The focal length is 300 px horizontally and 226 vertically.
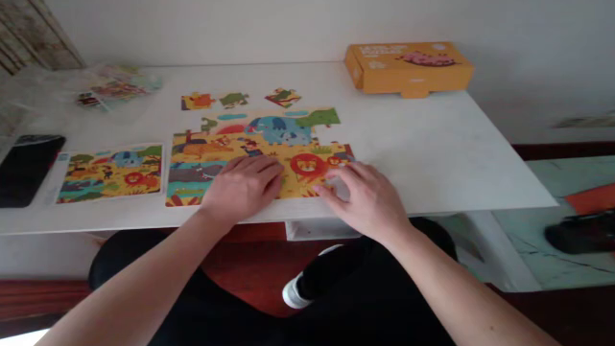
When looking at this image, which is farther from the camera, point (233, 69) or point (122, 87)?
point (233, 69)

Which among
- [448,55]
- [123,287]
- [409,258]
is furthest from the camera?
[448,55]

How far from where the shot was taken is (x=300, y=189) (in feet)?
1.61

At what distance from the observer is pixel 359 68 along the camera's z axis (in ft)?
1.92

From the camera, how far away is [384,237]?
1.399 feet

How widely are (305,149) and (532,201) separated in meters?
0.37

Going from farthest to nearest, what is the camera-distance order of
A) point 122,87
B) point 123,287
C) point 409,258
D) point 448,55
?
1. point 448,55
2. point 122,87
3. point 409,258
4. point 123,287

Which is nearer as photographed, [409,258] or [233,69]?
[409,258]

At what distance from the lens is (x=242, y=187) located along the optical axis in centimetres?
42.5

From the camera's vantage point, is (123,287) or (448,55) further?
(448,55)

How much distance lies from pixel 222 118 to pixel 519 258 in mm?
754

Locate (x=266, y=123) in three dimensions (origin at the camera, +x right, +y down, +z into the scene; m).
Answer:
(-0.077, -0.123, 0.548)

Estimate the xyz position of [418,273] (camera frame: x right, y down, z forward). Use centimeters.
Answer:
(12.5, 14.8, 41.6)

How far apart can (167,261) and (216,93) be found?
414 millimetres

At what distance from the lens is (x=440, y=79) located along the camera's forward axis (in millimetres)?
614

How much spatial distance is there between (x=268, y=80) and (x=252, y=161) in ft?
0.94

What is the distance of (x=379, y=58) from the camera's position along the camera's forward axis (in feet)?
1.95

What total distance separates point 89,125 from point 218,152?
254 mm

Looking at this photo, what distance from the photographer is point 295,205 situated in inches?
19.21

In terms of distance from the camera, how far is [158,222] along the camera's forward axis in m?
0.44

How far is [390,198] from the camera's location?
43.5cm

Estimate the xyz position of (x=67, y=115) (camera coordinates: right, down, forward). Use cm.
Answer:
(-44.3, -13.2, 48.2)

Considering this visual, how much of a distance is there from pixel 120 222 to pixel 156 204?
5.7 cm
